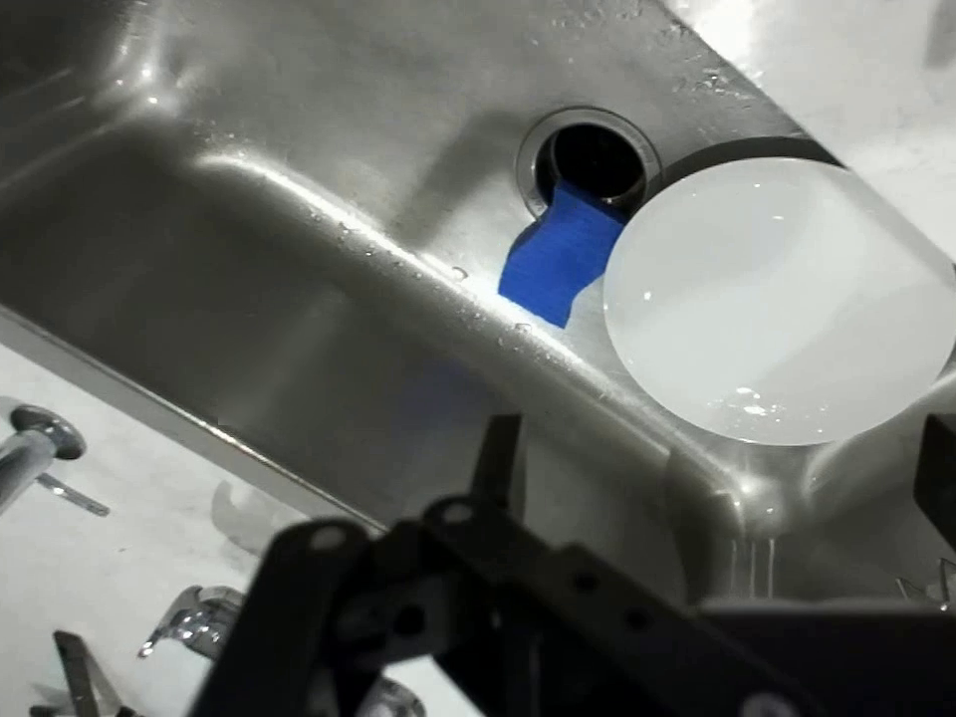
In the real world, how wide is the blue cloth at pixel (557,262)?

0.069 m

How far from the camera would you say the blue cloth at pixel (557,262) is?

0.600 m

